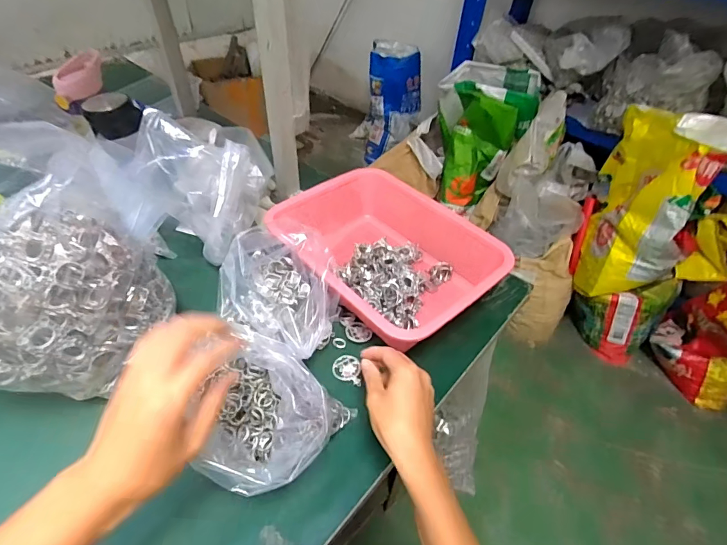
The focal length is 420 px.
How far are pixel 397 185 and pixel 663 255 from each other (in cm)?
98.9

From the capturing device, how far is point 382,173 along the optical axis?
67.9 cm

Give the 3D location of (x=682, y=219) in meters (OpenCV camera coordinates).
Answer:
(0.845, -0.141, 1.118)

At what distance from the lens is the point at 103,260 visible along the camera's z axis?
0.415m

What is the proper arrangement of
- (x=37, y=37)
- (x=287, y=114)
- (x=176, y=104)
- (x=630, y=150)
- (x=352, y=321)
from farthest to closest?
(x=37, y=37) → (x=630, y=150) → (x=176, y=104) → (x=287, y=114) → (x=352, y=321)

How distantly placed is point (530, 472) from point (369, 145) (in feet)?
5.381

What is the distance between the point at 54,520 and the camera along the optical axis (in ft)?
0.839

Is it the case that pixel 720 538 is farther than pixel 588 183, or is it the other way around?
pixel 588 183

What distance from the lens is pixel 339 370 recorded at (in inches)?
20.32

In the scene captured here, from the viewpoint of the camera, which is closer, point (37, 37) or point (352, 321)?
point (352, 321)

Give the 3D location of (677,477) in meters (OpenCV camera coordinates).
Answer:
(0.892, 0.584, 1.199)

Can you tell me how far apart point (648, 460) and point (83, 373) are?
146.0cm

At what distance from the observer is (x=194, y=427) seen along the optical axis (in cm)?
29.2

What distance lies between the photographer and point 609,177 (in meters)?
1.273

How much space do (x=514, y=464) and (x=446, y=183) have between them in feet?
3.051

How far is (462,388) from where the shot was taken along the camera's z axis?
3.499 feet

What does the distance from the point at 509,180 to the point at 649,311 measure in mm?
605

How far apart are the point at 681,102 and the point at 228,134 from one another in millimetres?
1209

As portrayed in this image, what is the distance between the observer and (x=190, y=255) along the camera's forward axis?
25.47 inches

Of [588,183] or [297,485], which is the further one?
[588,183]

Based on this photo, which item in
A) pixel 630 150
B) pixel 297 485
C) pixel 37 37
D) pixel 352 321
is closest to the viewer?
pixel 297 485

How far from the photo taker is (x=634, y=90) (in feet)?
3.992

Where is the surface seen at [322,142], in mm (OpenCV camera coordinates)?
(-231, -735, 2373)
